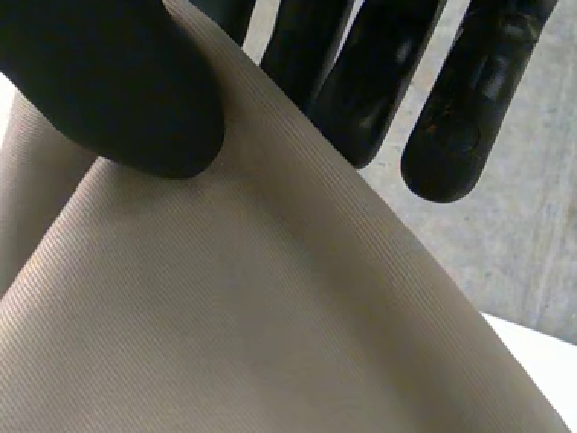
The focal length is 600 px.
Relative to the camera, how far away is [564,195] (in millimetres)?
550

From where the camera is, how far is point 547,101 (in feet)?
1.792

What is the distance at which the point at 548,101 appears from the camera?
0.545 metres

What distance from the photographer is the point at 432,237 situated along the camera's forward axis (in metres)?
0.632

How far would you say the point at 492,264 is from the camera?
1.965 feet

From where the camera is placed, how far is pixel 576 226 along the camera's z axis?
547 millimetres

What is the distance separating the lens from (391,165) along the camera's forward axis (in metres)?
0.648

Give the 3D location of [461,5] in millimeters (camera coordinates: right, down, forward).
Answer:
(167, -204, 577)

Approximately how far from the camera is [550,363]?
52.5 cm

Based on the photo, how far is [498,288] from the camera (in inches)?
23.60

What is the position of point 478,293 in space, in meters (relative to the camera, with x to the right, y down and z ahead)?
(0.187, 0.076, 0.610)
